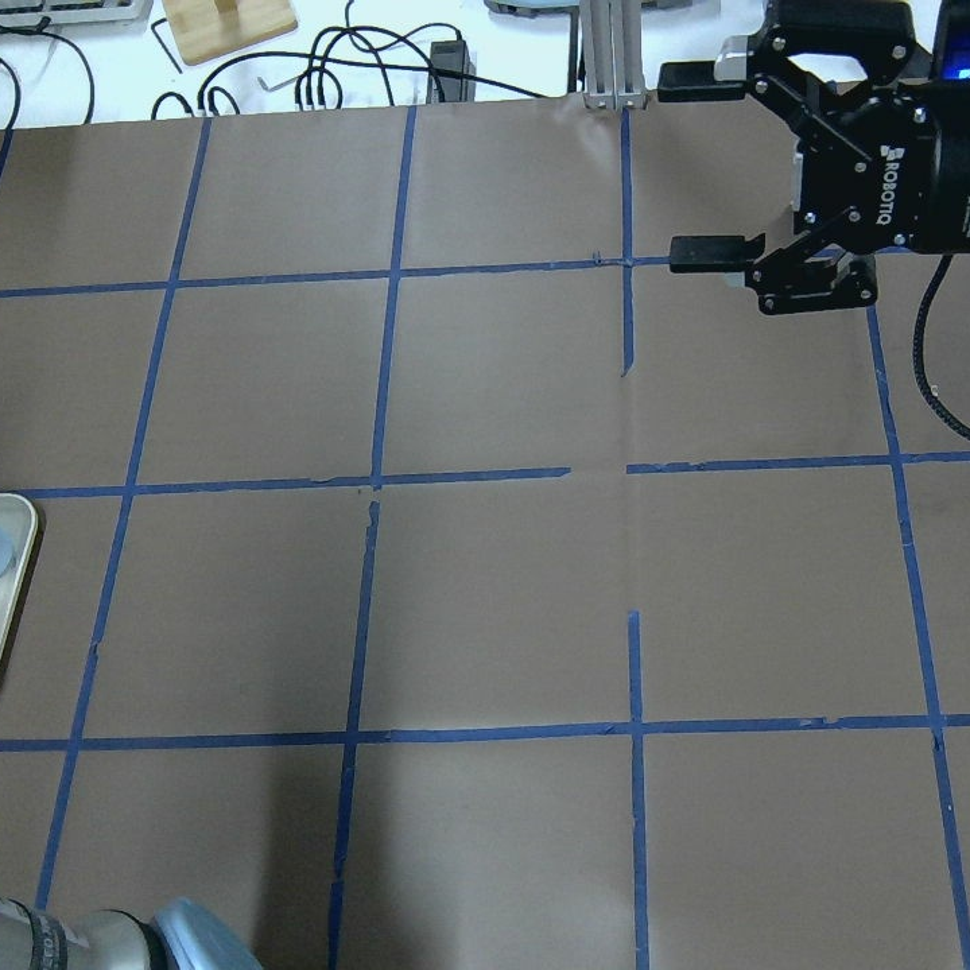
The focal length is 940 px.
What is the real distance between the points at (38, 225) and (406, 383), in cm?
48.6
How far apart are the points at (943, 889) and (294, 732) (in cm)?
53.9
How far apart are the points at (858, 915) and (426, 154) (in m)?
0.870
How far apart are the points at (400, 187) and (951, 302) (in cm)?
59.9
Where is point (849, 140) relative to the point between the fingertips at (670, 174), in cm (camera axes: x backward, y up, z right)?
4.4, 0.0, 7.4
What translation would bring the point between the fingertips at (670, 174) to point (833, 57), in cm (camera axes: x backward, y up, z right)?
7.4, 2.2, 6.0
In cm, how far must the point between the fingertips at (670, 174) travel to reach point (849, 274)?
10.4
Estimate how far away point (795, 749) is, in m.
0.769
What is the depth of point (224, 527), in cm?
88.3
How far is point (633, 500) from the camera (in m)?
0.868
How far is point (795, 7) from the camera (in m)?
0.378
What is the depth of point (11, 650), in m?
0.841
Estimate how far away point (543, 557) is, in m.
0.855
